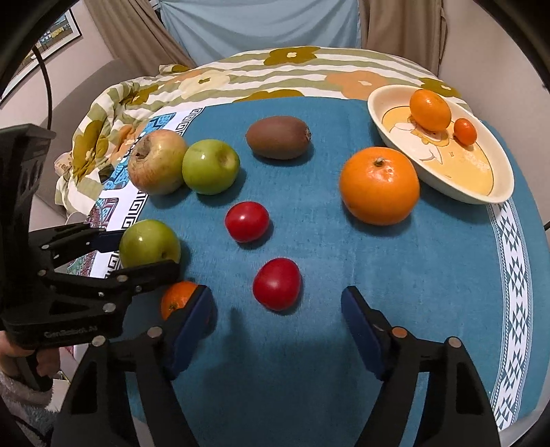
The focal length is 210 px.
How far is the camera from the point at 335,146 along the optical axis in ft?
0.660

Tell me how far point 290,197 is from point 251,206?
4.2 centimetres

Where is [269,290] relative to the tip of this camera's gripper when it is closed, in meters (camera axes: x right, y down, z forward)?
(-0.005, -0.003, -0.003)

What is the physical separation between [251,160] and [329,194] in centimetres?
9.1

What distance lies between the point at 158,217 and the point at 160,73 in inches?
65.81

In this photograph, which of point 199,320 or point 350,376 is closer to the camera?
point 199,320

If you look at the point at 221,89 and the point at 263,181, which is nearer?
the point at 263,181

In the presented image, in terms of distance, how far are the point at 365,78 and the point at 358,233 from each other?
78.3 centimetres

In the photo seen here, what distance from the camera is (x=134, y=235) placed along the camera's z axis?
0.134 metres

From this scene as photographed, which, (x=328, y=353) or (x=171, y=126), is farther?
(x=171, y=126)

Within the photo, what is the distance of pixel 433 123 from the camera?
0.547 feet

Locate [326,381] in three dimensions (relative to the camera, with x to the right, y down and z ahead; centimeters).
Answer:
(3.4, 9.8, 11.4)

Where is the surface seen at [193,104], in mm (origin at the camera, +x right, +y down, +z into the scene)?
(-337, -533, 694)

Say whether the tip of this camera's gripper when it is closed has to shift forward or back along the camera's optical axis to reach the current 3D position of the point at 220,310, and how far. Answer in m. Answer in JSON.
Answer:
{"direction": "forward", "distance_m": 0.019}

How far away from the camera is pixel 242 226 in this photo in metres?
0.150

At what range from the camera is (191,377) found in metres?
0.126

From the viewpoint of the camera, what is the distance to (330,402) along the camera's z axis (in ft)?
0.346

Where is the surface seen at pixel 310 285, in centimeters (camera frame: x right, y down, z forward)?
(2.5, 3.6, 14.6)

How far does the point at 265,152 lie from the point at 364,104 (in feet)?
0.583

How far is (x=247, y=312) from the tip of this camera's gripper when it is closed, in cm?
3.3

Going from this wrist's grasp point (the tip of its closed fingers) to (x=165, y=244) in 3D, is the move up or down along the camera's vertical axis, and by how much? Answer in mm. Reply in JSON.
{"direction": "up", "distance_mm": 30}

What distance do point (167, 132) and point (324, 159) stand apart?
16.0 cm

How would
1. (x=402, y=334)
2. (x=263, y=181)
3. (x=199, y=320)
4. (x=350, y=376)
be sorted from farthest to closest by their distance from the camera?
(x=263, y=181) → (x=350, y=376) → (x=199, y=320) → (x=402, y=334)

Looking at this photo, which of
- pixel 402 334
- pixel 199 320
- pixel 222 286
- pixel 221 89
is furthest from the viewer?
pixel 221 89

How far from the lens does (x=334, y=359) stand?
4.72 inches

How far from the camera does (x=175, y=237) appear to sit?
0.504ft

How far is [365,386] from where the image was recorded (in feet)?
0.348
